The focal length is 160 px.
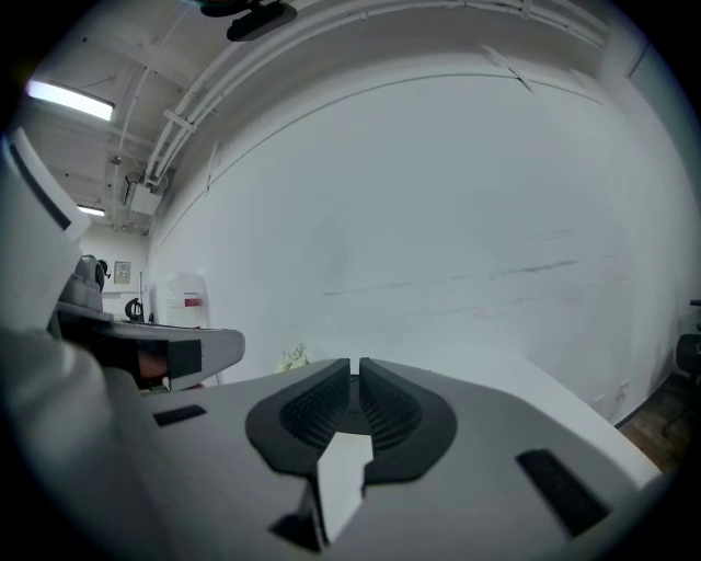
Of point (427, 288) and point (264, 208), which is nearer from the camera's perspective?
point (427, 288)

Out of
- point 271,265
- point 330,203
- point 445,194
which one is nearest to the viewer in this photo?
point 445,194

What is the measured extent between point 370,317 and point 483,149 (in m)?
0.77

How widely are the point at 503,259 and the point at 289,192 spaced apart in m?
0.91

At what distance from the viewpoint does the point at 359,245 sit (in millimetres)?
587

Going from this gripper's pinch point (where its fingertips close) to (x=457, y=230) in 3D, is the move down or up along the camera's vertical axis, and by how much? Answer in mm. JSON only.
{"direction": "up", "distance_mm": 209}

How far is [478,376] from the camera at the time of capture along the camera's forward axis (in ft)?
1.40

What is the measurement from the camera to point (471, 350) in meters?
0.44

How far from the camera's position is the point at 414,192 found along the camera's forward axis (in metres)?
0.52

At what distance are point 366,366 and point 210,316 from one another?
1347 millimetres

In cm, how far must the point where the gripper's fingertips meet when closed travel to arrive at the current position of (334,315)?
51.6

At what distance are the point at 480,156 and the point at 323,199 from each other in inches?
25.16

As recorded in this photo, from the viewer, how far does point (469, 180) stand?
45.6cm

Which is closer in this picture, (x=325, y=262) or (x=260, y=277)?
(x=325, y=262)

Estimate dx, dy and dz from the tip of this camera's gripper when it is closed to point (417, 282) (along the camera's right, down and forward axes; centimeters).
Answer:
(21.6, -4.3, 40.8)

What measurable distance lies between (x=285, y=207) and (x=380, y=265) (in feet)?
1.75

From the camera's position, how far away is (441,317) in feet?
1.58

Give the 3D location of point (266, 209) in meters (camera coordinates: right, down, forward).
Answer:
(-0.446, -0.358, 0.767)

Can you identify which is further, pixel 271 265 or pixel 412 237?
pixel 271 265

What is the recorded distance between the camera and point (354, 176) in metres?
0.60

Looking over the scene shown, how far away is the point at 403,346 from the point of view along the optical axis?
0.52 m

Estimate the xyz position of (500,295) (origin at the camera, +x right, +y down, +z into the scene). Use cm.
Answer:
(46.2, 5.1, 42.0)

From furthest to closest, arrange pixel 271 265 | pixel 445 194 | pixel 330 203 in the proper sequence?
pixel 271 265 → pixel 330 203 → pixel 445 194

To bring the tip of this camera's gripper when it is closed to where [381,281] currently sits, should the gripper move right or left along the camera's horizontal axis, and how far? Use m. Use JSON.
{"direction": "right", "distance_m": 0.104}

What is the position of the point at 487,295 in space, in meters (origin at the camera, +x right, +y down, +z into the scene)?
(0.422, 0.051, 0.434)

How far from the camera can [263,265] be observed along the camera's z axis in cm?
75.5

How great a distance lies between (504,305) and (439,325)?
0.732 feet
